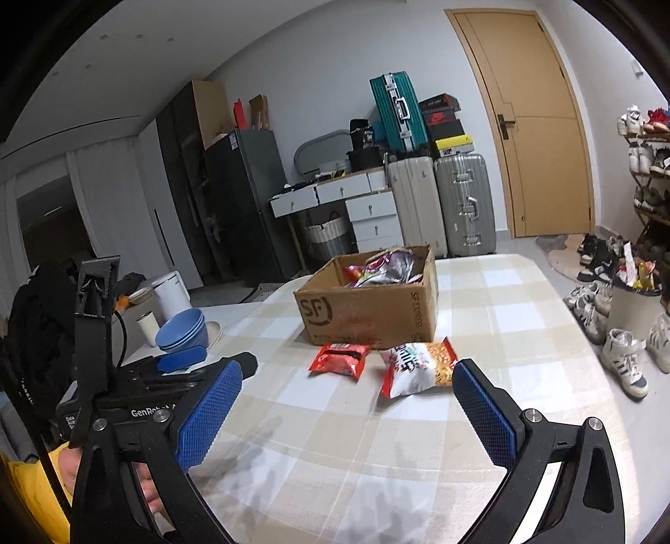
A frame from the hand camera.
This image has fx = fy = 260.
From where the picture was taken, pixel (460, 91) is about 1.4 metres away.
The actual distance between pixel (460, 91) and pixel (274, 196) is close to 1.7 metres.
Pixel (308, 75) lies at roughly 1.6 metres from the camera.
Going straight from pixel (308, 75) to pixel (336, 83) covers 0.3 metres.
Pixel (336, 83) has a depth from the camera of 1.6 metres.
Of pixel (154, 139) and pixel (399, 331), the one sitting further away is pixel (154, 139).
